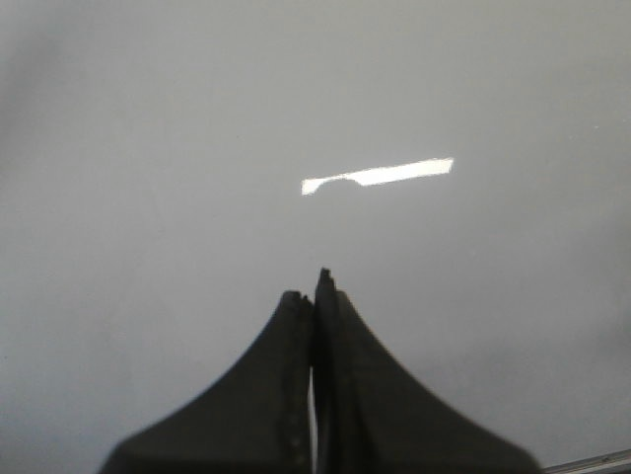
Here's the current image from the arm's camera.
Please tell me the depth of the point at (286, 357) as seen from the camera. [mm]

around 87 mm

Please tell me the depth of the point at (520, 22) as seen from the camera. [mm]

around 449 mm

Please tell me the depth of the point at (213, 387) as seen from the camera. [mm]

around 75 mm

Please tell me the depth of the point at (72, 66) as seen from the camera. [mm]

around 420 mm

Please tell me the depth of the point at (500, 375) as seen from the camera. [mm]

around 438 mm

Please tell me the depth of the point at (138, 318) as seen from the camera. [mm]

around 417 mm

